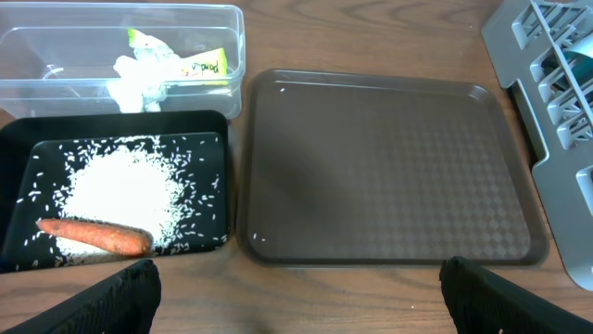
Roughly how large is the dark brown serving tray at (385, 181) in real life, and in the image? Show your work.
Real size ~ 41.6 cm
Edge pixels: (243, 167), (523, 167)
Apparent size = 523 - 243 = 280 px
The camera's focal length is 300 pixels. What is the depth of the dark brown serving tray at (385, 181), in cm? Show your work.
Distance = focal length * real size / apparent size = 300 * 41.6 / 280 = 44.6 cm
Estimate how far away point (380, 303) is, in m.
0.354
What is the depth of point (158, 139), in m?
0.414
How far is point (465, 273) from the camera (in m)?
0.084
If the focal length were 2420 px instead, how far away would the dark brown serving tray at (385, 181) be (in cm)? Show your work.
Distance = focal length * real size / apparent size = 2420 * 41.6 / 280 = 359.5 cm
